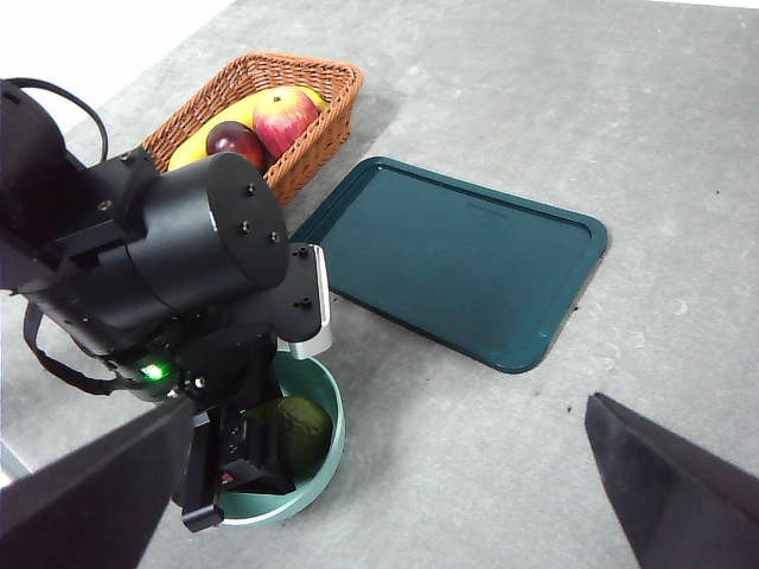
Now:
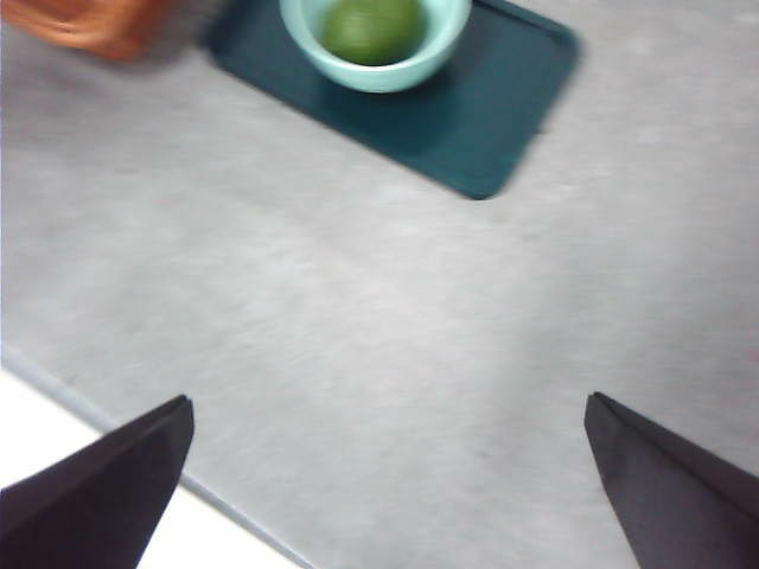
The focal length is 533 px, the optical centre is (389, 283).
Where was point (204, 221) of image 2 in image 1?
hidden
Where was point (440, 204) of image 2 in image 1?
[478, 379]
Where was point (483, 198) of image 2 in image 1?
[519, 372]
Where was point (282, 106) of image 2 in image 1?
[340, 297]
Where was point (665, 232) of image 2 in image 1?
[715, 405]
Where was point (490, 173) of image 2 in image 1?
[525, 348]
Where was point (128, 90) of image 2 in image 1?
hidden
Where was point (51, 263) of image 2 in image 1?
hidden
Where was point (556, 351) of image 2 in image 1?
[605, 536]
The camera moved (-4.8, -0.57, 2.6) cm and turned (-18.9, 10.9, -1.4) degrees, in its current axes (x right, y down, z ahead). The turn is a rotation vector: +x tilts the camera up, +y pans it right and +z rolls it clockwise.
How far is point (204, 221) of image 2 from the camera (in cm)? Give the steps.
Same point in image 1: hidden, so can't triangulate
Depth by eye: about 38.6 cm
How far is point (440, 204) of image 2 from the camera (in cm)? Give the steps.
Same point in image 1: (478, 379)
Lens distortion: small
With the camera's turn undone = (478, 379) rotated by (18.9, -10.9, 1.4) degrees = (375, 202)
Parallax in x = 375 - 440 = -65 px
Pixels from centre = 375 - 389 = -14 px
Depth = (focal length * move right - pixels from centre * move ahead) / parallax = (533 * (-4.8) - (-14) * 2.6) / (-65) = (-2558.4 - (-36.4)) / (-65) = -2522 / (-65) = 38.8 cm
